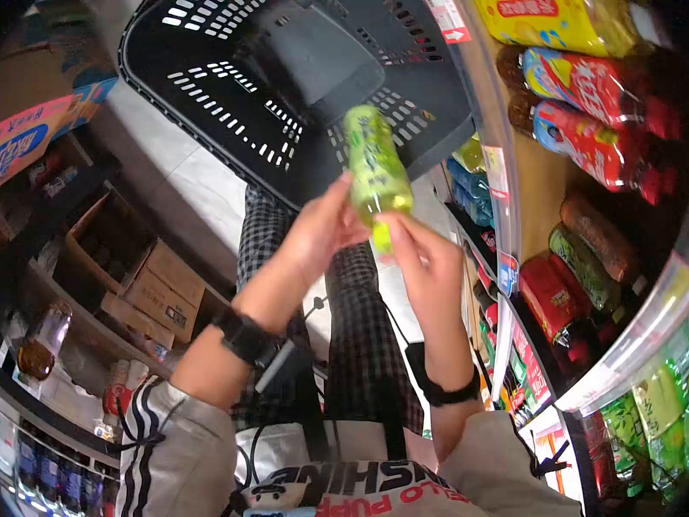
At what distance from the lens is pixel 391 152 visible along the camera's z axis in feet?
0.871

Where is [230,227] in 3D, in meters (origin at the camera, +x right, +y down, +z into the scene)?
(-0.401, -0.112, 0.876)

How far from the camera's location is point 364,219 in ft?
0.836

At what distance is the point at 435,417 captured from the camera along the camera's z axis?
258 millimetres

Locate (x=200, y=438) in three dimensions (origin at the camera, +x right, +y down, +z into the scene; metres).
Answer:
(-0.126, 0.156, 0.167)

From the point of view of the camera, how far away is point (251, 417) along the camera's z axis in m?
0.312

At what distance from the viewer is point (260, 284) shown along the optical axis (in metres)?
0.232

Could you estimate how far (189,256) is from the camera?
33.46 inches

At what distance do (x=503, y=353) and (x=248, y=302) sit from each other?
2.786ft

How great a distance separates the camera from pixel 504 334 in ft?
2.146

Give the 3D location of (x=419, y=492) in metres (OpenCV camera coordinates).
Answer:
(0.061, 0.182, 0.140)

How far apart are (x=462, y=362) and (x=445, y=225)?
767 mm

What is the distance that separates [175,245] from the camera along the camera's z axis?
2.717 ft

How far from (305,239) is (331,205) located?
0.042 metres

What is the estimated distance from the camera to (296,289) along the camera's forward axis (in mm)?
248

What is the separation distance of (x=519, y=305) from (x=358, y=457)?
0.424 metres
